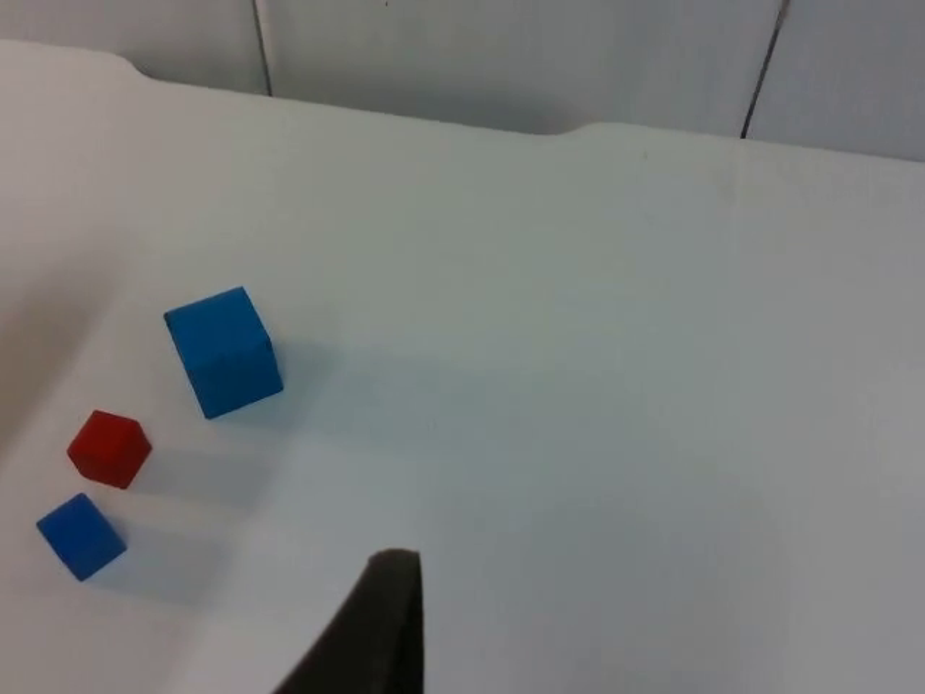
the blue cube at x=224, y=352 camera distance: 50 cm
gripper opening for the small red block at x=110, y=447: 4 cm
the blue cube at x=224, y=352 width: 5 cm
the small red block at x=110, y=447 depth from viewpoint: 49 cm
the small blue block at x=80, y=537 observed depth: 46 cm
